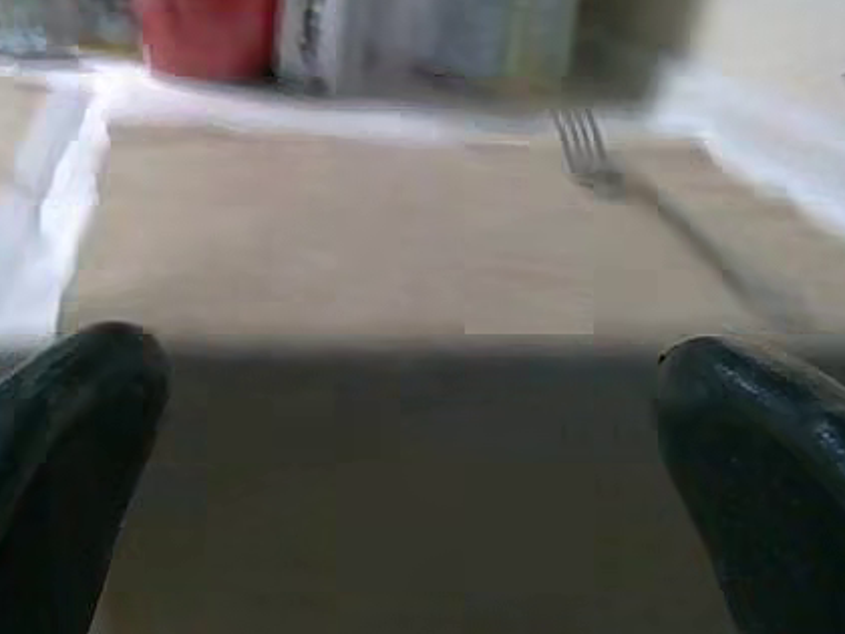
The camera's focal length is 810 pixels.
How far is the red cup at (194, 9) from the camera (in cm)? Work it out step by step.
Real size ≈ 9.4 cm
Opposite edges: (136, 4), (274, 16)
Size in pixels = √((274 − 136)² + (16 − 4)²) = 139 px
Distance = focal length × real size ÷ size in pixels = 810 × 9.4 ÷ 139 = 54.8 cm
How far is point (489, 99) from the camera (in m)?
0.555
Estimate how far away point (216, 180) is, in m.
0.373
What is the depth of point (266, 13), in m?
0.531
